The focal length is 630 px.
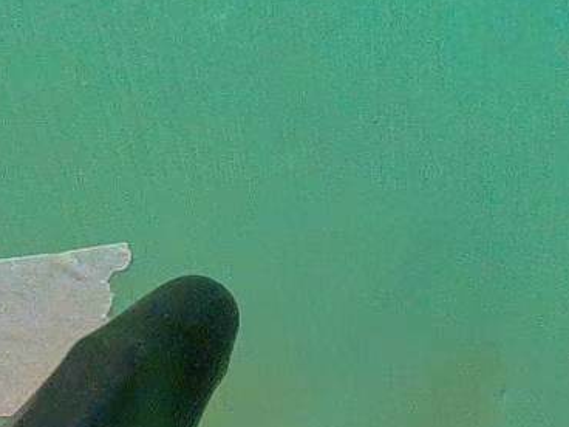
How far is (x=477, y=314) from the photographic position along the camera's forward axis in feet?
0.54

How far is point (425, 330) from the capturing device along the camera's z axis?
0.17 meters

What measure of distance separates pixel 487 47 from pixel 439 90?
0.53 inches

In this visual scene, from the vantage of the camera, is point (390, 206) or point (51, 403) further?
point (390, 206)

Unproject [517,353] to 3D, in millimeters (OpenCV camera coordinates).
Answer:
(66, 40, 171)

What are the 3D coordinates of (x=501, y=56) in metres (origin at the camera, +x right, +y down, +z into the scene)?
(0.047, -0.034, 0.135)

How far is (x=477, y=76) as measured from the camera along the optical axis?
0.449 feet

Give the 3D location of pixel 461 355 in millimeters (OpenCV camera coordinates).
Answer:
(50, 40, 171)

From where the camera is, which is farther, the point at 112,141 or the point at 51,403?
the point at 112,141

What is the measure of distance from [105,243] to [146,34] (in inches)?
2.01

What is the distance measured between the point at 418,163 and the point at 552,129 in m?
0.03

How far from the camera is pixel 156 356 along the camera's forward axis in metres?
0.08

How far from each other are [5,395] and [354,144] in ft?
0.39

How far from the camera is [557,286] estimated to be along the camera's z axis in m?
0.16

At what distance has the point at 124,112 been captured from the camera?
0.466 feet

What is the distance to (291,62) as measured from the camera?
5.38 inches

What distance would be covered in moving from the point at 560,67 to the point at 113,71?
0.314 ft

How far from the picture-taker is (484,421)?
18.2 cm

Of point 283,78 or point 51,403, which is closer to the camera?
point 51,403

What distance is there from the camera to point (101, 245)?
0.516ft

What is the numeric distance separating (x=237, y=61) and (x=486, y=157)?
0.06 metres
